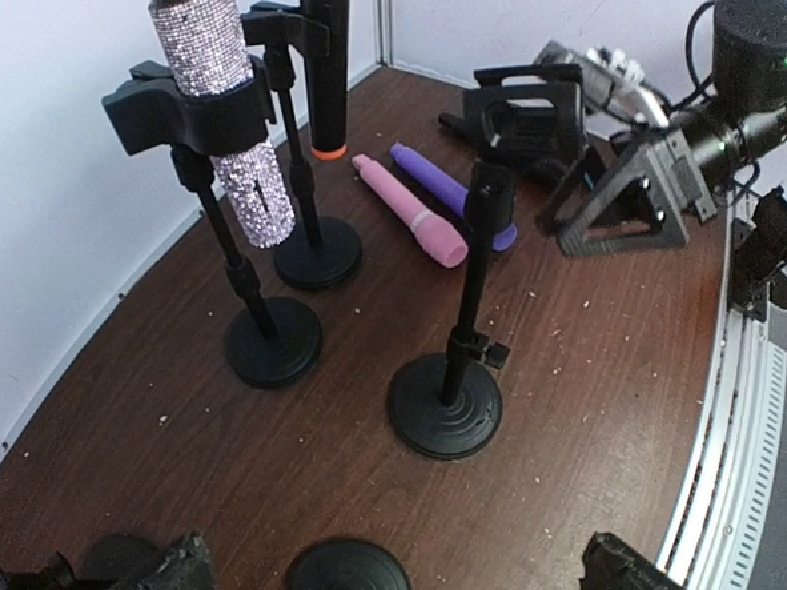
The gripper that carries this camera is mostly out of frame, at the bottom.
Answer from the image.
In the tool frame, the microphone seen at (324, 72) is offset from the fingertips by 5.8 cm left, 14.4 cm up and 29.6 cm forward.
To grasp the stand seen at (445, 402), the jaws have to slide right.
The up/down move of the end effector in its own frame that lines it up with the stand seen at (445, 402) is 14.7 cm down.
